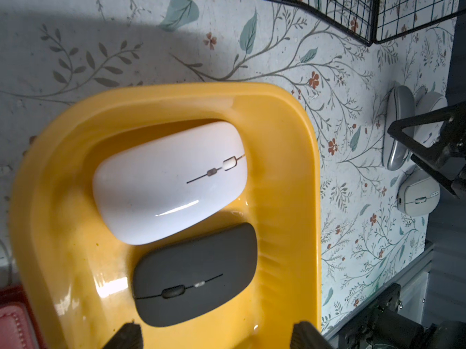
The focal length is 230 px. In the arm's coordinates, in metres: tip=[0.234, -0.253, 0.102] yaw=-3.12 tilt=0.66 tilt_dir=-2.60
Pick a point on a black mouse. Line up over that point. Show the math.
Black mouse: pixel (190, 275)
Going straight down, the gripper lands at: (158, 273)
Offset right in the picture ≈ 0.020 m
Offset up in the picture ≈ -0.005 m
Picture right, in the arm's axes = (cos(yaw), sin(yaw)) = (cos(-3.12), sin(-3.12)) = (-1.000, -0.022)
Picture up, in the arm's axes = (-sin(yaw), cos(yaw)) = (0.022, -1.000)
Move = offset right * picture right + offset up * picture up = 0.020 * (-1.000, -0.022) + (-0.005) * (0.022, -1.000) = (-0.020, 0.005) m
New position = tip + move = (0.234, -0.253) + (-0.020, 0.005) = (0.214, -0.248) m
Distance to move = sqrt((-0.020)^2 + 0.005^2) = 0.021 m
Lined up already (within 0.02 m)? 0.021 >= 0.02, so no
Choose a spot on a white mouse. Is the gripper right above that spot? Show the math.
White mouse: pixel (162, 185)
Going straight down, the gripper lands at: (158, 273)
Offset right in the picture ≈ 0.003 m
Offset up in the picture ≈ 0.054 m
Picture right, in the arm's axes = (cos(yaw), sin(yaw)) = (cos(-3.12), sin(-3.12)) = (-1.000, -0.022)
Picture up, in the arm's axes = (-sin(yaw), cos(yaw)) = (0.022, -1.000)
Move = offset right * picture right + offset up * picture up = 0.003 * (-1.000, -0.022) + 0.054 * (0.022, -1.000) = (-0.002, -0.054) m
New position = tip + move = (0.234, -0.253) + (-0.002, -0.054) = (0.232, -0.307) m
Distance to move = sqrt((-0.002)^2 + (-0.054)^2) = 0.054 m
Lined up (within 0.02 m)? 0.054 >= 0.02, so no
